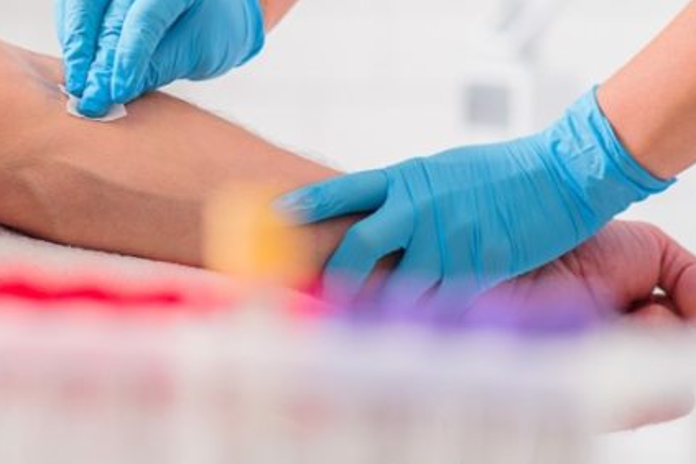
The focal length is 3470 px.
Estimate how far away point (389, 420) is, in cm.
106.4
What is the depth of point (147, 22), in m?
1.85
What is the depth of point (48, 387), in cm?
110.3
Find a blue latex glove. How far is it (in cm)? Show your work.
Pixel: (479, 208)
Endpoints: (287, 214), (668, 180)
Apparent size = √((668 − 287)² + (214 − 180)²) = 383 px
Physical size ≈ 20.0 cm
Depth = focal length × physical size ÷ apparent size = 3470 × 20.0 ÷ 383 = 181.2 cm
